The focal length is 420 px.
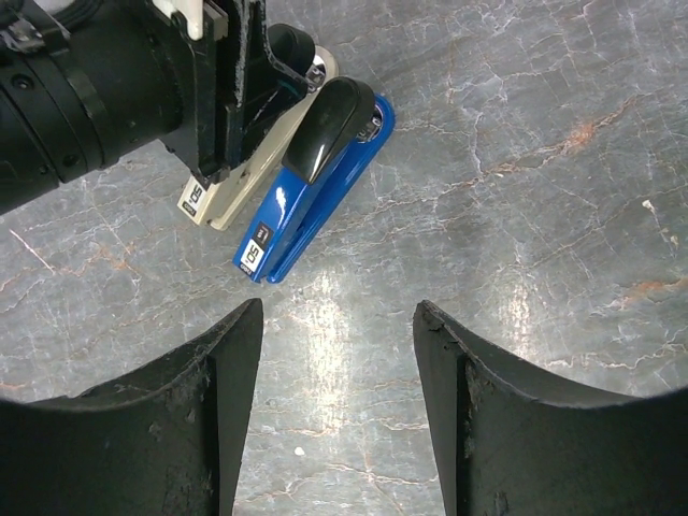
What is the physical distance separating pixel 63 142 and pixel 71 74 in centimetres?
2.4

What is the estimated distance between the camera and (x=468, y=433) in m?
0.089

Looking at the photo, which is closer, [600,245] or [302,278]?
[600,245]

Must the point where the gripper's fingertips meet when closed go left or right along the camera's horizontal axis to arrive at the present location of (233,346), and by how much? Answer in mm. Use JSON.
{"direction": "left", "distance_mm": 26}

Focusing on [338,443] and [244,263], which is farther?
[338,443]

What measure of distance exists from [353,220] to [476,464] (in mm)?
227

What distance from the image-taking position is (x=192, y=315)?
1.125ft

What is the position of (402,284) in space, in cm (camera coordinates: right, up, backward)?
(4.2, -1.7, -29.2)

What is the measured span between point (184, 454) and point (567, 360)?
255 millimetres

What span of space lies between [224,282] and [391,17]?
0.228 meters

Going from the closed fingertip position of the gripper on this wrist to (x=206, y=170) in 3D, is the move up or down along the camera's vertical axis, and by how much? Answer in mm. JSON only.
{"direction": "up", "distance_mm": 62}

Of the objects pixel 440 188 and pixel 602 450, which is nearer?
pixel 602 450

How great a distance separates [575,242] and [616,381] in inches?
3.48

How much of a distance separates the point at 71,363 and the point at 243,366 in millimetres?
349

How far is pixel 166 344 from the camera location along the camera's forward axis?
35.2 cm

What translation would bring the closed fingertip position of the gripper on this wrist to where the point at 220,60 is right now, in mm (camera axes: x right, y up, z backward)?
(-50, 102, -29)

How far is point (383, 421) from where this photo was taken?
0.984 ft

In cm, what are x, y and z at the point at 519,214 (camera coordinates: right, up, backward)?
(11.3, 2.9, -26.8)

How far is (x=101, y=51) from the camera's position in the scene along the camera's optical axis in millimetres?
151

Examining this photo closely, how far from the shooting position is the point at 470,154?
27.5cm

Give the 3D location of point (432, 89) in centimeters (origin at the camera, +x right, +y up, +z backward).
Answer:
(6.0, 11.3, -28.0)

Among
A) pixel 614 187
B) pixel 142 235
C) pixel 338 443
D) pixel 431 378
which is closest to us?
pixel 431 378

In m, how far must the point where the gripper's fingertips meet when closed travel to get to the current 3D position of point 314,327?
0.167

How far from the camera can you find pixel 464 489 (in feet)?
0.301

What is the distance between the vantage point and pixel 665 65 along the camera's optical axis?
0.241m

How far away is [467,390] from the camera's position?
0.089 m

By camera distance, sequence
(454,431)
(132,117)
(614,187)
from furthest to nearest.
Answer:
(614,187) → (132,117) → (454,431)
